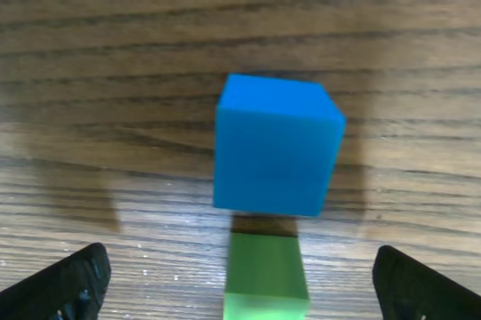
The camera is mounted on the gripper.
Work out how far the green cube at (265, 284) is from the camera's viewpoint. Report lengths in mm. 91 mm
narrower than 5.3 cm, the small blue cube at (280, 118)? yes
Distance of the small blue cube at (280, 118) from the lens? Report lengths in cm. 6.0 cm
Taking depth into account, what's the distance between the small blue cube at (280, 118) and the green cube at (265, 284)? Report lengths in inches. 2.2 in
